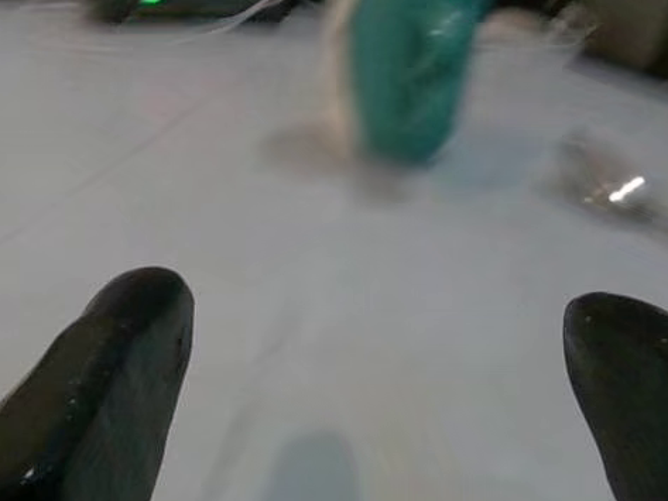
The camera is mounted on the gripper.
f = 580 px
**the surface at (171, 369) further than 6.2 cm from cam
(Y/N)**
Y

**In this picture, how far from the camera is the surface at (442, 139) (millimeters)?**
I'd say 280 mm.

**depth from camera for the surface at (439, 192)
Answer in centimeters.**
28.6 cm from the camera.

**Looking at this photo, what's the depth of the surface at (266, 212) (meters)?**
That's 0.254 m.

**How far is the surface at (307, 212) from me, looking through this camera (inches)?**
About 10.1 in from the camera.

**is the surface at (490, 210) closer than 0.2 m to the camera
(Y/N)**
N

